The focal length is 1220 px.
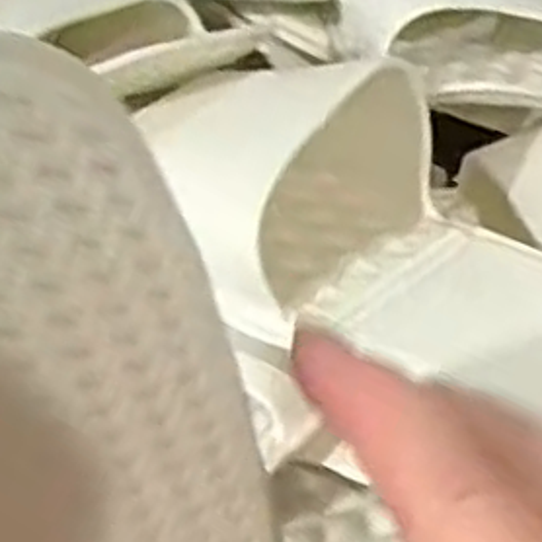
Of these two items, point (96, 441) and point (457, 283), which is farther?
point (457, 283)

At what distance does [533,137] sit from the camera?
495mm

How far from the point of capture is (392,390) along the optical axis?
22.3 centimetres

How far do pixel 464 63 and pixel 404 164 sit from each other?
0.079 meters

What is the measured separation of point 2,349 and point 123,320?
29mm

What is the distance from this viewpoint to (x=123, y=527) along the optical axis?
230 mm

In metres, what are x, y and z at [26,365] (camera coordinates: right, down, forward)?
(-0.040, 0.015, 0.198)

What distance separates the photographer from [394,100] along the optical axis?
1.451ft

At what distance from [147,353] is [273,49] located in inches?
11.97

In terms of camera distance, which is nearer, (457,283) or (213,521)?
(213,521)

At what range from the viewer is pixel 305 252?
42.0cm

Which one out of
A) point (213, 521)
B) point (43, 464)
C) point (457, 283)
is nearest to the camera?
point (43, 464)

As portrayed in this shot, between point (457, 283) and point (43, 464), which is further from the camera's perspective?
point (457, 283)

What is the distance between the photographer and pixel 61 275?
7.99 inches

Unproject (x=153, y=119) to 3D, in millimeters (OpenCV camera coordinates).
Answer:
(-43, -56, 447)

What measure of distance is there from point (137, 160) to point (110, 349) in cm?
3.4

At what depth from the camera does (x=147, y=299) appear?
0.222 m

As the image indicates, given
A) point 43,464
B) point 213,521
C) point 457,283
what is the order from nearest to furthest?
1. point 43,464
2. point 213,521
3. point 457,283

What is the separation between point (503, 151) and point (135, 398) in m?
0.301

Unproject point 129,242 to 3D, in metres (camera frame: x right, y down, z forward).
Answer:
(-0.025, -0.005, 0.216)

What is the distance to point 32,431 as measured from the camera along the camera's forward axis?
201 millimetres

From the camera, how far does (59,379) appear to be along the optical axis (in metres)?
0.206

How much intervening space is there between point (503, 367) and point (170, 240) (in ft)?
0.568
